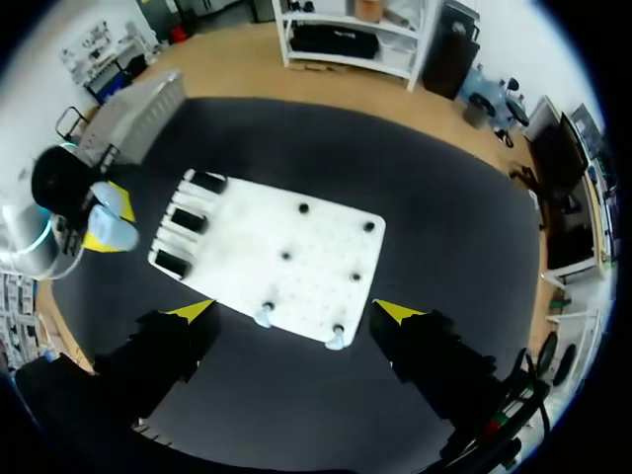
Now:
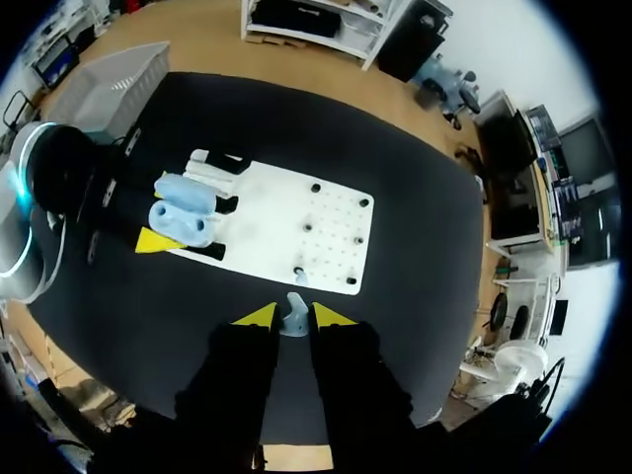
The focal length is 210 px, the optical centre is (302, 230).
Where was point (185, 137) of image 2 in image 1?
[186, 158]
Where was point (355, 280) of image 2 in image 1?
[343, 329]
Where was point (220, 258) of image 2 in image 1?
[182, 276]
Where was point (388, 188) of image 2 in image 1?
[406, 208]
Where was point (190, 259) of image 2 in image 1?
[170, 275]
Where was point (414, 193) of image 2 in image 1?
[445, 214]
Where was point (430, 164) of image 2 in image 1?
[468, 176]
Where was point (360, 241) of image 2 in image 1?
[357, 277]
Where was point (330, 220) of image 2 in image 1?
[319, 249]
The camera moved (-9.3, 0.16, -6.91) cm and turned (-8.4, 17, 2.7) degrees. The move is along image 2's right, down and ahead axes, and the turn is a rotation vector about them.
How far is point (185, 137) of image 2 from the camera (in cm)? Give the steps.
Same point in image 1: (186, 158)
Lens distortion: too large to triangulate
Depth ≈ 28.1 cm
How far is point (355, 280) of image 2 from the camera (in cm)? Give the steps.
Same point in image 1: (343, 329)
Lens distortion: too large to triangulate
Depth ≈ 29.3 cm
